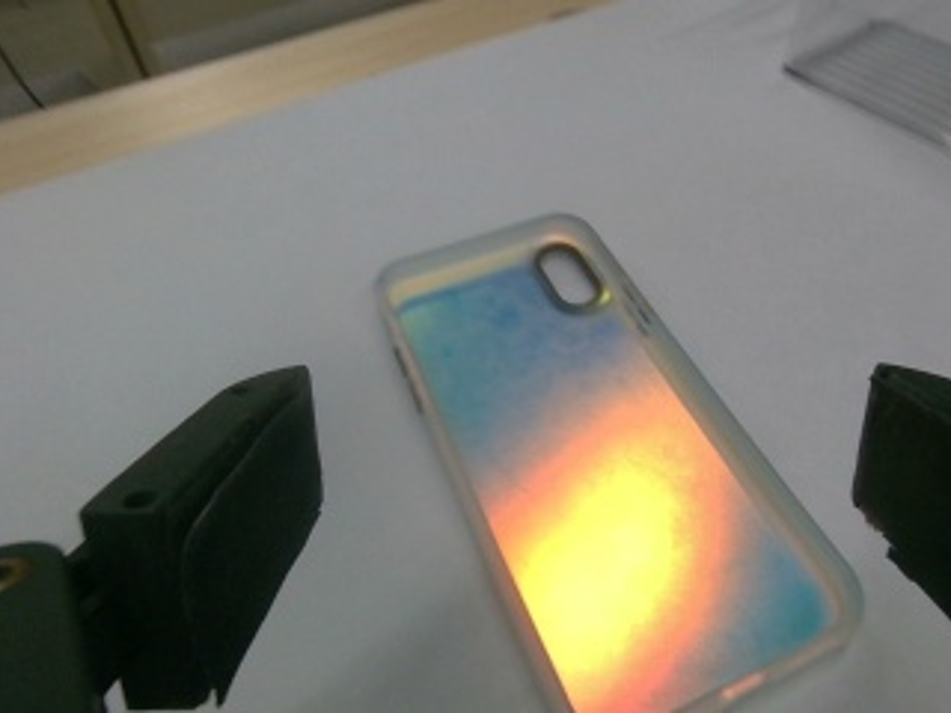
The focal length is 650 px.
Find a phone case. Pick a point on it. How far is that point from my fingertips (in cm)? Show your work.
Where the fingertips would meet: pixel (579, 394), depth ~ 11.2 cm
Phone case: pixel (604, 458), depth ~ 17.0 cm
Ahead = object depth - fingertip depth = 17.0 - 11.2 = 5.8 cm
Right of the fingertips ~ 1.2 cm
Down from the fingertips ~ 2.1 cm
Straight-line distance = sqrt(ahead**2 + right**2 + down**2) = sqrt(5.8**2 + 1.2**2 + 2.1**2) = 6.3 cm
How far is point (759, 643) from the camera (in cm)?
14.2
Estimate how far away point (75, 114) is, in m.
0.309
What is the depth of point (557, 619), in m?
0.144
